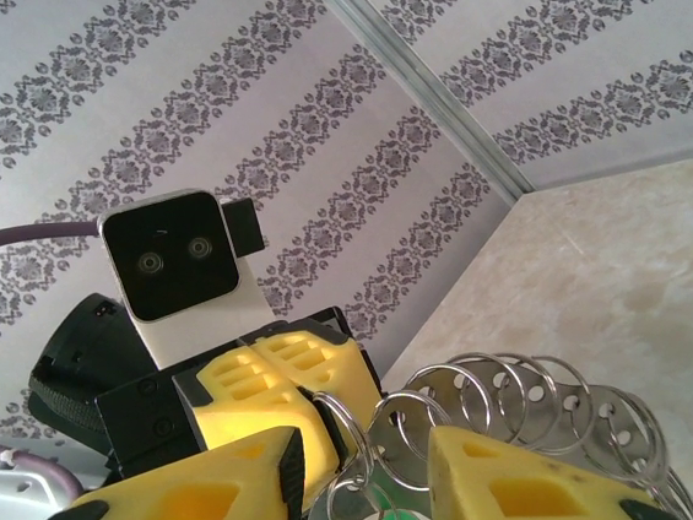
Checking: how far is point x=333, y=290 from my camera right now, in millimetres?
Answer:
Approximately 768 millimetres.
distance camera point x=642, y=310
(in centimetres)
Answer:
Approximately 42.8 centimetres.
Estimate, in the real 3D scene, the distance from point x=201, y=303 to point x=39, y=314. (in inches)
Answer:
Approximately 22.8 inches.
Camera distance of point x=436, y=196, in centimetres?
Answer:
Approximately 82.4 centimetres.
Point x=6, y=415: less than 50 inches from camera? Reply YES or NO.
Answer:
YES.
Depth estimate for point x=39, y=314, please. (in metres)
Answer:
Approximately 0.647 metres.
